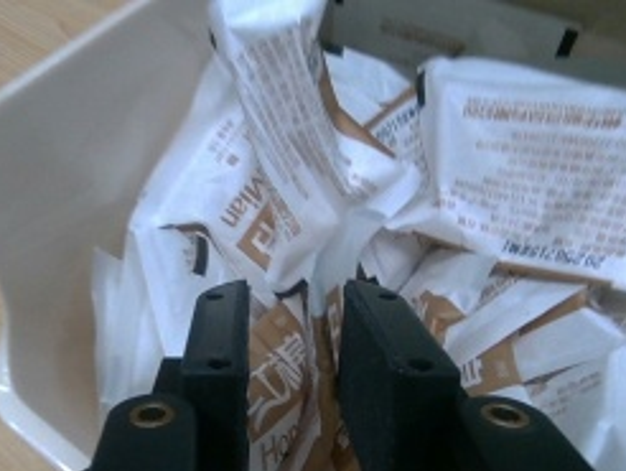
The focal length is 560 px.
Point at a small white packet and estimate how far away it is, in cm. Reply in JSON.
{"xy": [581, 164], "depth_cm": 11.7}
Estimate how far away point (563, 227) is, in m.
0.119
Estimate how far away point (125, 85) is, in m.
0.123
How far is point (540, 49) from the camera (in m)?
0.135
